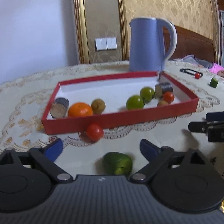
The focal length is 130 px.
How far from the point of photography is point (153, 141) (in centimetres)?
19.0

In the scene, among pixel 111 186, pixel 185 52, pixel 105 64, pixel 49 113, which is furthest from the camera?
pixel 185 52

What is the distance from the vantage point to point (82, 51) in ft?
2.716

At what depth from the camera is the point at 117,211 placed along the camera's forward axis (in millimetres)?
40

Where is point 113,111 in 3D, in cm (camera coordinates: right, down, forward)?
(0.3, -0.1, 26.1)

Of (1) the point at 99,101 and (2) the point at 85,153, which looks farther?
(1) the point at 99,101

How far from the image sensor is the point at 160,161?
0.251 ft

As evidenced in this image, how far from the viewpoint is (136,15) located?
909 millimetres

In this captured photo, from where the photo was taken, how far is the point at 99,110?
243 mm

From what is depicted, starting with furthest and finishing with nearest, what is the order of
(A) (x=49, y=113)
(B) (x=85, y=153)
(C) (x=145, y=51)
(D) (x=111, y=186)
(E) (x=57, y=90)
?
1. (C) (x=145, y=51)
2. (E) (x=57, y=90)
3. (A) (x=49, y=113)
4. (B) (x=85, y=153)
5. (D) (x=111, y=186)

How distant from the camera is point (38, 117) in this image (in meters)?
0.249

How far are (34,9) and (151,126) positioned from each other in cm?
105.8

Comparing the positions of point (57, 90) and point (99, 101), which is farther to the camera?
point (57, 90)

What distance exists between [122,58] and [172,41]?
2.195ft

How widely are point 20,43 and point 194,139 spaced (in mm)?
1078

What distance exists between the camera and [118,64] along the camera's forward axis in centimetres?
64.2

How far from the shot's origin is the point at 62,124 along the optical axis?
19.5 cm

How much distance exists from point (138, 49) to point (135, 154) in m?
0.404

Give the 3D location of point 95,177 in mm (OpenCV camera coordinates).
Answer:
(-8, 35, 61)

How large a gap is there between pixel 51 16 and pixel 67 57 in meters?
0.361

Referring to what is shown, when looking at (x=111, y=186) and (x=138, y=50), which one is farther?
(x=138, y=50)

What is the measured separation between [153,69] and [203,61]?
57.45 inches

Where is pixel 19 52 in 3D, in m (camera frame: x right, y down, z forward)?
(-0.674, -0.436, 0.682)
